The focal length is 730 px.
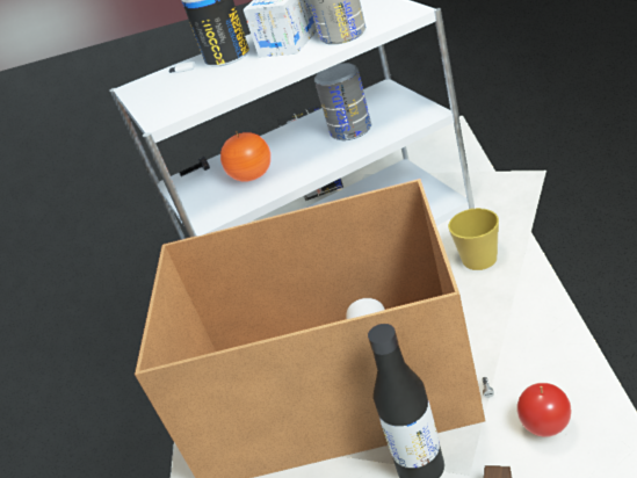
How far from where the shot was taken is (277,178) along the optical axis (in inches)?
46.74

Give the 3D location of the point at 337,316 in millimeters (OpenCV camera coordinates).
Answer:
(29, 121, 1152)

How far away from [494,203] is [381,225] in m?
0.34

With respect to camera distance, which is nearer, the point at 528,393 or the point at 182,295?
the point at 528,393

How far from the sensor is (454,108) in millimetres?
1198

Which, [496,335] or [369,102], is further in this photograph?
[369,102]

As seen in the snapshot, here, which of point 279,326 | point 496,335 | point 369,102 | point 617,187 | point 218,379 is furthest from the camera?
point 617,187

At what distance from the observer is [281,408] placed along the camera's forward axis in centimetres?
89.5

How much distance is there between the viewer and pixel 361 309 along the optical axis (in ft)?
3.47

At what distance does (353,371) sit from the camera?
868 millimetres

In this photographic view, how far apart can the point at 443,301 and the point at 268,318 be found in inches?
15.76

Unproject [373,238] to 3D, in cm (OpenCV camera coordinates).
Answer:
(8.0, -0.1, 107.2)

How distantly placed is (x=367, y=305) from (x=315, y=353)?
0.755ft

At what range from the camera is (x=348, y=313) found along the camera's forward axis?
3.522ft

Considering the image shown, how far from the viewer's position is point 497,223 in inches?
44.67

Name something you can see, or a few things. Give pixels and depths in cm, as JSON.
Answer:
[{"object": "cup", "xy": [476, 247], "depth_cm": 113.5}, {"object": "bottle", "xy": [404, 412], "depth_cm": 80.5}, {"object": "box", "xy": [281, 19], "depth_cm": 107.9}, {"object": "can", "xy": [216, 23], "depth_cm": 110.5}]

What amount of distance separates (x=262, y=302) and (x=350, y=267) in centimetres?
14.7

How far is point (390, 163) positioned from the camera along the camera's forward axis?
1523mm
